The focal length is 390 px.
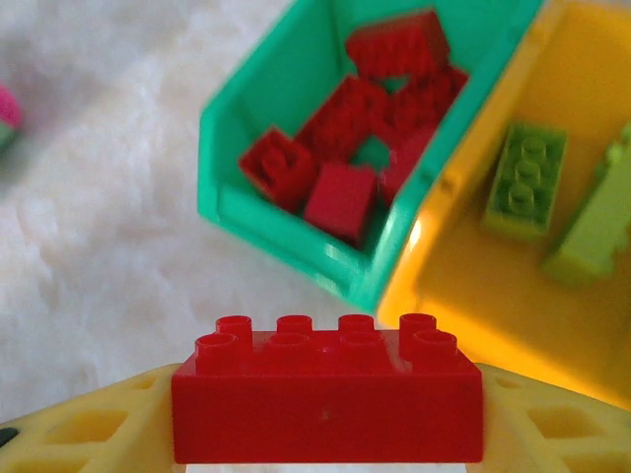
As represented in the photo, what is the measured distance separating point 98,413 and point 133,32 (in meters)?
0.372

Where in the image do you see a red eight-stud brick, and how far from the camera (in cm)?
(325, 398), 7.5 cm

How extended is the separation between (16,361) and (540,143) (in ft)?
1.153

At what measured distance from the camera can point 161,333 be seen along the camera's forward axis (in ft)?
0.794

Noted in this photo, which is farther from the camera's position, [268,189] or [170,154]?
[170,154]

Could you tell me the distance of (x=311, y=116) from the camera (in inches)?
9.82

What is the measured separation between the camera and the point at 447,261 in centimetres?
22.4

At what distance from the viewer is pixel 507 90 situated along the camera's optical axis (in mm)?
172

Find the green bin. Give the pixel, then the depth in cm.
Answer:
[285, 222], 20.5 cm

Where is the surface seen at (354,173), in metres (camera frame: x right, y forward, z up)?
(0.022, 0.220, 0.038)

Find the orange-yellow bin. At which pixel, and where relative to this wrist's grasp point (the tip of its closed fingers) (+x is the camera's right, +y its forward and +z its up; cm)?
[473,297], offset (8.8, 12.3, 0.4)

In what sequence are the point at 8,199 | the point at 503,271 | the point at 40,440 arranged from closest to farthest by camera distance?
the point at 40,440, the point at 503,271, the point at 8,199

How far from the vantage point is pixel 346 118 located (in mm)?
245

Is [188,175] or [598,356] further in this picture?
[188,175]

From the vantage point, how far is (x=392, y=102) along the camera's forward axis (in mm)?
244

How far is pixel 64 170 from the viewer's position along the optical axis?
0.984 feet

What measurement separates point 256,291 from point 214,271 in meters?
0.032

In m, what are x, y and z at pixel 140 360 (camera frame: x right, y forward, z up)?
(-0.108, 0.238, -0.074)

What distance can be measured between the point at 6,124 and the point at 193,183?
15.9 cm

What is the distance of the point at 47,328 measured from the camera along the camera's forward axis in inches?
10.04
